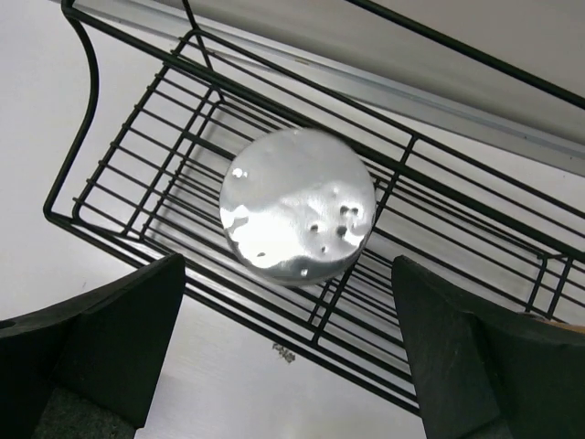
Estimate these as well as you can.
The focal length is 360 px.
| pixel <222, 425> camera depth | 383 mm |
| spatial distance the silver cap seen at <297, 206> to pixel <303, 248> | 15 mm |
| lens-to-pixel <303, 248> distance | 128 mm |
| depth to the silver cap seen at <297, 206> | 128 mm |
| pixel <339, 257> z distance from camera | 129 mm |
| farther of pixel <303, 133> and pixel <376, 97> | pixel <376, 97> |
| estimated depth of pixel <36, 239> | 413 mm |
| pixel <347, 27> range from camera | 408 mm |
